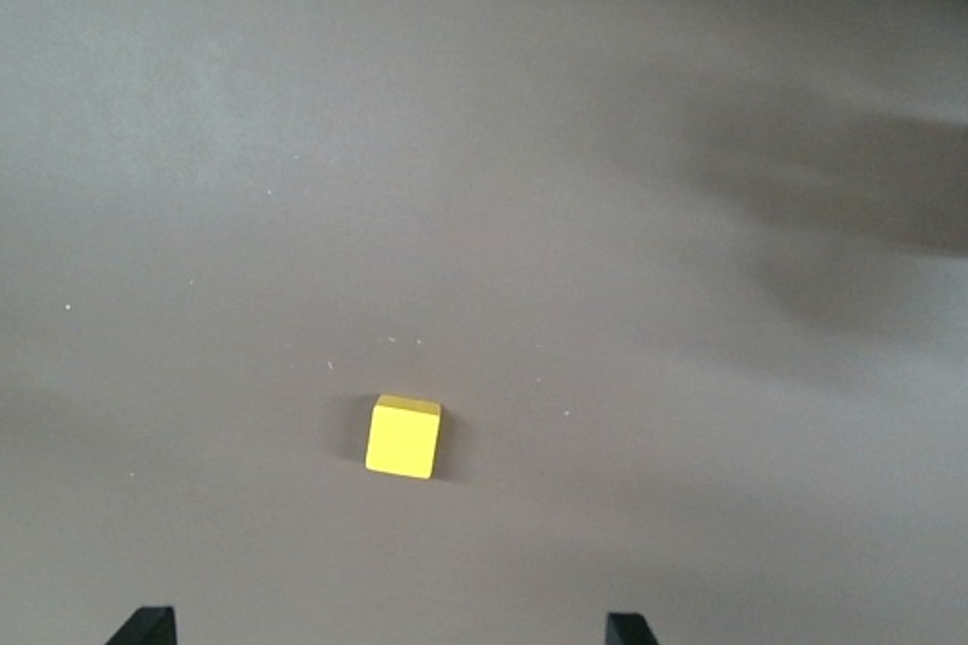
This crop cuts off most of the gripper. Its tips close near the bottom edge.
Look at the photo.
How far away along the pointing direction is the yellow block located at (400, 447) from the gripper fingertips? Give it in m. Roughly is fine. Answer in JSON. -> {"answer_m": 0.39}
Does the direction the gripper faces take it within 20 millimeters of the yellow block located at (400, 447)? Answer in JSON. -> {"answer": false}
